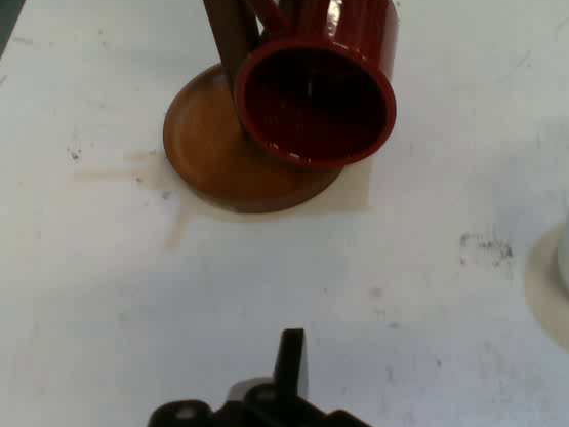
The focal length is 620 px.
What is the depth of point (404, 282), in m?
0.408
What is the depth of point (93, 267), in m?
0.439
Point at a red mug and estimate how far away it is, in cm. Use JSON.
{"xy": [315, 101], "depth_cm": 44.4}
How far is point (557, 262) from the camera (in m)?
0.406
